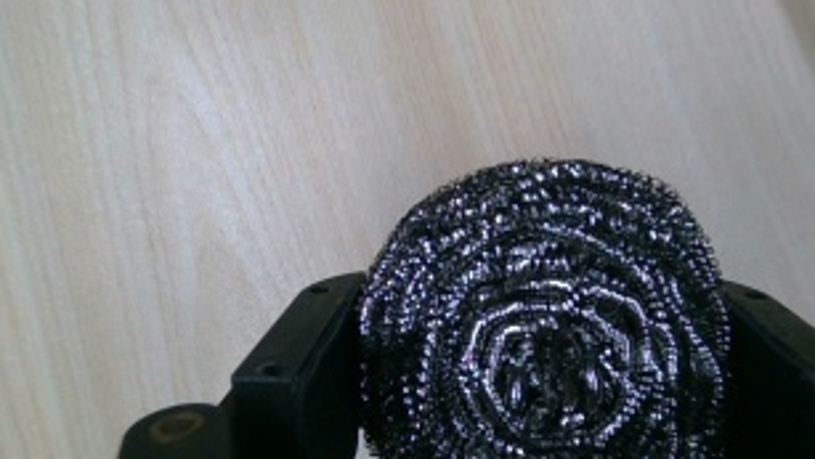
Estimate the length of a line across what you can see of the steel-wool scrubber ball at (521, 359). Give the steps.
Physical size ~ 4.3 cm
Opposite edges: (365, 359), (723, 359)
Size in the image = 723 - 365 = 358 px
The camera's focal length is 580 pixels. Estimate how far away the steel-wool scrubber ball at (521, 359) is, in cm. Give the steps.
Distance = focal length * physical size / size in the image = 580 * 4.3 / 358 = 7.0 cm
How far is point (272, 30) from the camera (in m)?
0.141
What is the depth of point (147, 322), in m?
0.138
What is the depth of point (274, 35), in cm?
14.1
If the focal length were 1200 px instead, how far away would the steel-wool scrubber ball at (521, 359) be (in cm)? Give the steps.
Distance = focal length * physical size / size in the image = 1200 * 4.3 / 358 = 14.4 cm
